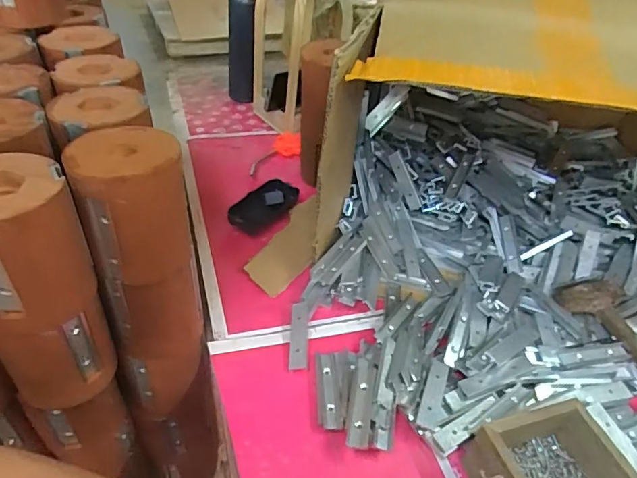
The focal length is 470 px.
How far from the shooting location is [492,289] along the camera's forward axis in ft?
1.754

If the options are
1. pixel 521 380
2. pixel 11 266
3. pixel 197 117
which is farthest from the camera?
pixel 197 117

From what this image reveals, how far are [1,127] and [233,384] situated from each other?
29.1 cm

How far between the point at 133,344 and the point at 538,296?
451mm

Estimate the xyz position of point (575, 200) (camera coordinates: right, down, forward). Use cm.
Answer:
(33.8, -5.0, 62.0)

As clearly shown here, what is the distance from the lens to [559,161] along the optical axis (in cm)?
70.6

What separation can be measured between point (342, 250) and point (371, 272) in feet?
0.147

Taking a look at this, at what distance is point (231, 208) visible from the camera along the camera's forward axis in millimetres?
621

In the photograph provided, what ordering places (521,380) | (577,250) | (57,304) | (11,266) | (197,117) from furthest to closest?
1. (197,117)
2. (577,250)
3. (521,380)
4. (57,304)
5. (11,266)

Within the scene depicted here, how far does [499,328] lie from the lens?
518 mm

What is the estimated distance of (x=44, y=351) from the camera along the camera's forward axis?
0.345 m

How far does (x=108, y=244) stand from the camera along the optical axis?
35.2 cm

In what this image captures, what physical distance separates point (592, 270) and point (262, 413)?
44.2 cm

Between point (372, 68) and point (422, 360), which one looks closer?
point (372, 68)

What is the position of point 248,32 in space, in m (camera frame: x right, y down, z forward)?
(-0.126, -0.373, 0.849)

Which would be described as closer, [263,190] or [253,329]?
[253,329]

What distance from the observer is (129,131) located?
36.3 cm

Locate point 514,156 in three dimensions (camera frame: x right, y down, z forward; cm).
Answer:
(29.2, -12.2, 70.0)

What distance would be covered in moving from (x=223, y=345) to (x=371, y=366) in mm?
153

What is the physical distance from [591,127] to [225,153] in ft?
1.922

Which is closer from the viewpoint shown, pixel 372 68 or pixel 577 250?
pixel 372 68

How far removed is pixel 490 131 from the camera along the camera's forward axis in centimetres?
71.7

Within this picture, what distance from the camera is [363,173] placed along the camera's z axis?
2.092 ft
